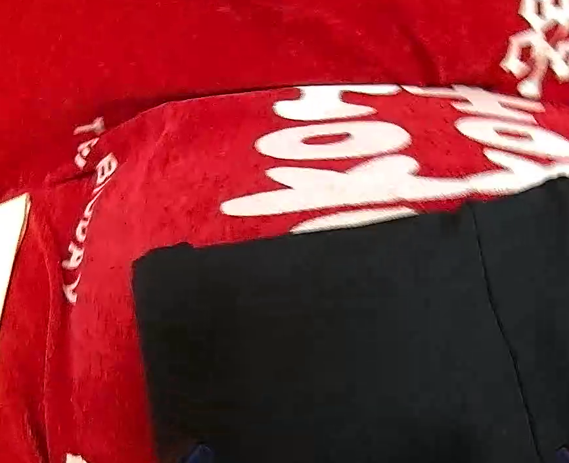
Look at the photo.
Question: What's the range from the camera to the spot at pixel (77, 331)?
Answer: 0.271 meters from the camera.

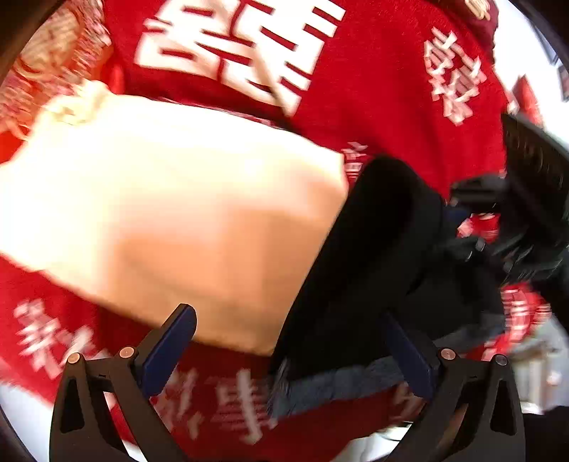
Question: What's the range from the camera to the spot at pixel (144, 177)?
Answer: 0.174 meters from the camera.

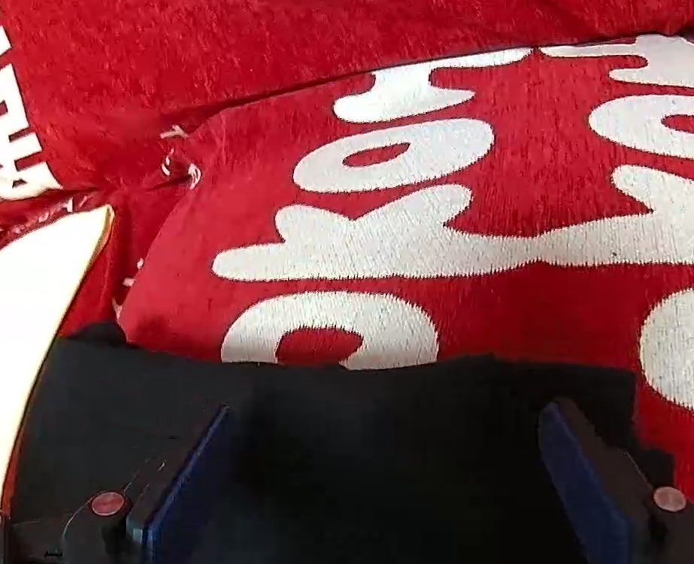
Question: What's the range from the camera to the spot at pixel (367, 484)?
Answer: 0.128 meters from the camera.

